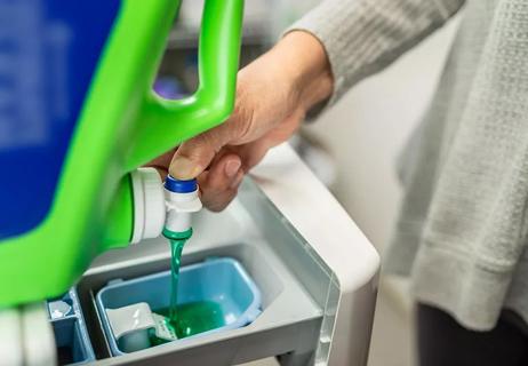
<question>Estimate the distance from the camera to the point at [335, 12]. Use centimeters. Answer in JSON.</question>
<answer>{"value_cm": 103.4}</answer>
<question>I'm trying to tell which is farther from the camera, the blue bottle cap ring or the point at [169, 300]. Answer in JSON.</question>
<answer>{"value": "point at [169, 300]"}</answer>
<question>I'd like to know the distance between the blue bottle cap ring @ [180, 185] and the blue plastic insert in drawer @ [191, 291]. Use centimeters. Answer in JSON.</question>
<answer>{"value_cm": 17.2}</answer>
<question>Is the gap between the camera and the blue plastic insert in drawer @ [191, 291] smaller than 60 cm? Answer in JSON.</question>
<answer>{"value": false}</answer>
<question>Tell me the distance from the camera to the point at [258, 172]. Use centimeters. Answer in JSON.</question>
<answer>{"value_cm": 99.8}</answer>
